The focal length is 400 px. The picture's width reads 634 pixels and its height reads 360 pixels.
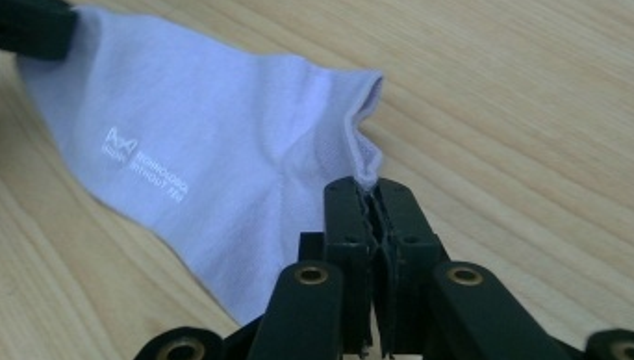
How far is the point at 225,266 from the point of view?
0.399 ft

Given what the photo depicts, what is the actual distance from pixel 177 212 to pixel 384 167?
0.08 metres

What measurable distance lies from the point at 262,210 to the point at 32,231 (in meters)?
0.10

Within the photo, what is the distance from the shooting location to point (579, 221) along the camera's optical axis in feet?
0.42

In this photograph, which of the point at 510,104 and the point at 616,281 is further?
the point at 510,104

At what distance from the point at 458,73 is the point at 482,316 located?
5.17 inches

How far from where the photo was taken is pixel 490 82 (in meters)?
0.16

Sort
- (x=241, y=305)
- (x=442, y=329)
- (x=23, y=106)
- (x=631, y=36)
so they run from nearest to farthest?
1. (x=442, y=329)
2. (x=241, y=305)
3. (x=631, y=36)
4. (x=23, y=106)

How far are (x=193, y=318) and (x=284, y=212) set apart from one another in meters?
0.04

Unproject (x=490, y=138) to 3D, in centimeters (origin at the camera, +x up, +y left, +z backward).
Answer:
(1.6, -6.5, -15.0)

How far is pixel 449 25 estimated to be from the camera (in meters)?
0.18

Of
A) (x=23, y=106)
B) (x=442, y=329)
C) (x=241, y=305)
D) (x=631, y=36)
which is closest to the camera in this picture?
(x=442, y=329)

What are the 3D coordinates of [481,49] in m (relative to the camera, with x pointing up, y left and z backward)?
(0.057, -0.071, -0.173)

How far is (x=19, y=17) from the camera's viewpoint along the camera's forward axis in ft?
0.54

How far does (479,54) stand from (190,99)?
125 mm

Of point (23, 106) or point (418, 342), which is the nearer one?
point (418, 342)

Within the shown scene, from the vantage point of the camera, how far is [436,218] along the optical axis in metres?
0.14

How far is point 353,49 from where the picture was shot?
0.18 meters

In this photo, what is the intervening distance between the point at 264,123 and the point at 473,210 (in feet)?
0.27

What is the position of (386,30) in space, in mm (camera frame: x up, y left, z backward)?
(70, -33, -188)

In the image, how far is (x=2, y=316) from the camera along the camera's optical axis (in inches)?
5.67

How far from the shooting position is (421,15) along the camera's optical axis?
190 millimetres

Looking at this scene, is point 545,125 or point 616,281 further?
point 545,125
